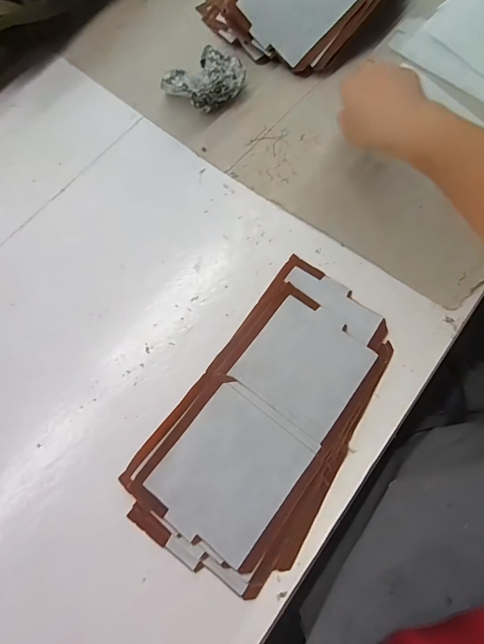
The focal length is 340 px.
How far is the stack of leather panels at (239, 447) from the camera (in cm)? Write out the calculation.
Opposite edges: (371, 310), (175, 558)
Real span ~ 29.8 cm
Span in pixels = sqrt((371 - 175)**2 + (558 - 310)**2) = 316 px
Depth = focal length * real span / span in pixels = 340 * 29.8 / 316 = 32.1 cm
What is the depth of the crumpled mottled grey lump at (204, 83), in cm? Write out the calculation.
Opposite edges: (174, 96), (233, 55)
Real span ~ 9.1 cm
Span in pixels = sqrt((233 - 174)**2 + (96 - 55)**2) = 72 px
Depth = focal length * real span / span in pixels = 340 * 9.1 / 72 = 43.0 cm
